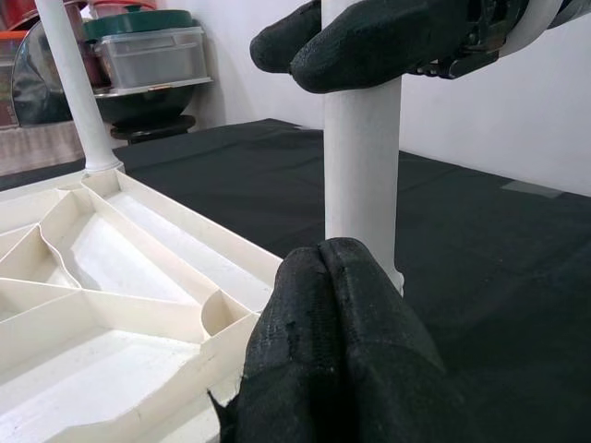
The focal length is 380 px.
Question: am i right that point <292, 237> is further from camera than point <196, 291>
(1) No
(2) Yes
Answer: (2)

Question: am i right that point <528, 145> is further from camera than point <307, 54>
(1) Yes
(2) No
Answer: (1)

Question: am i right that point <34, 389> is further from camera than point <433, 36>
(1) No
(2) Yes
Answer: (2)

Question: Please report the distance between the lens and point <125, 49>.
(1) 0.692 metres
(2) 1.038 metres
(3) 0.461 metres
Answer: (2)

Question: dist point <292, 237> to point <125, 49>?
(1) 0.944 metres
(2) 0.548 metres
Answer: (1)

